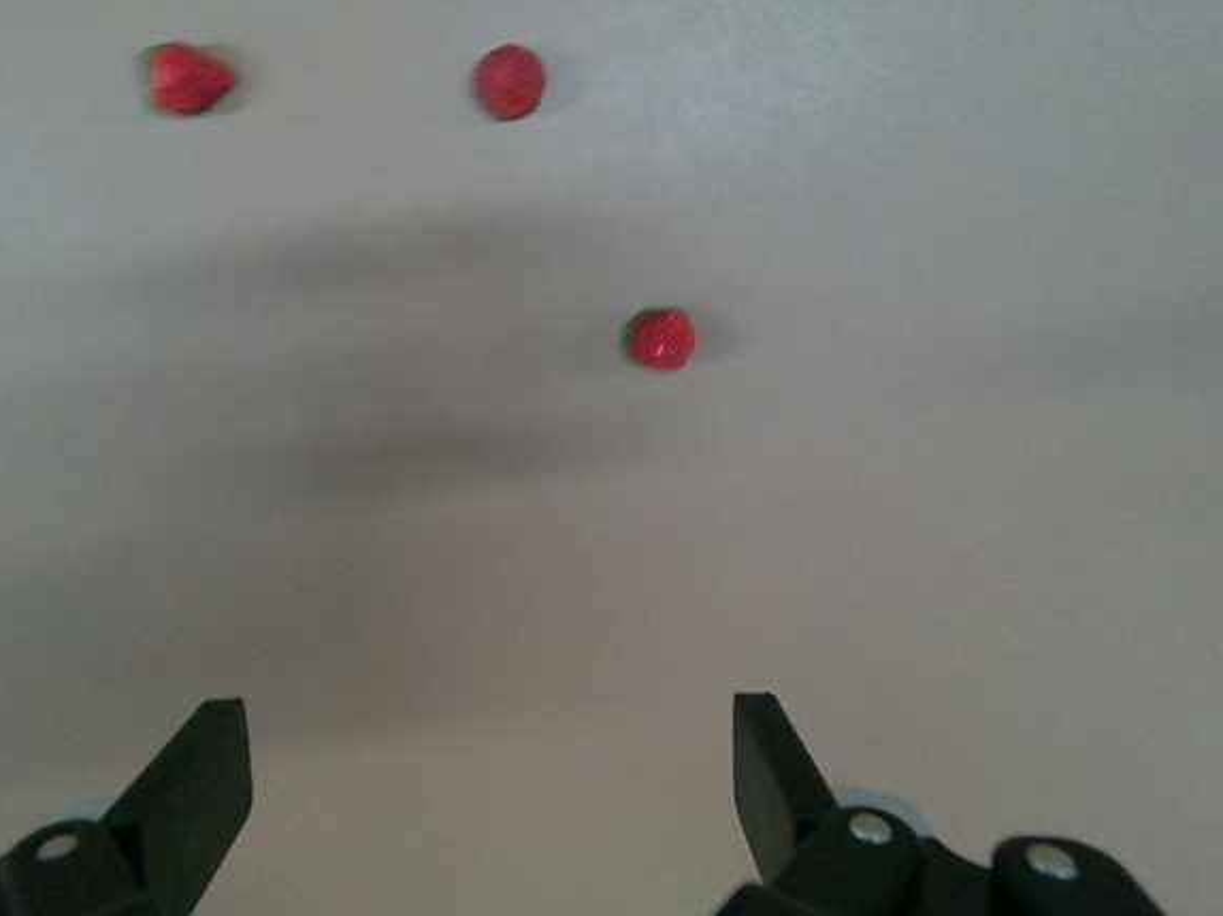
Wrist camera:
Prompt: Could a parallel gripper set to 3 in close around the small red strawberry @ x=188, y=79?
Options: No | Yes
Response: Yes

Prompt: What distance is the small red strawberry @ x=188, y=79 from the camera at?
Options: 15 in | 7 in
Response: 15 in

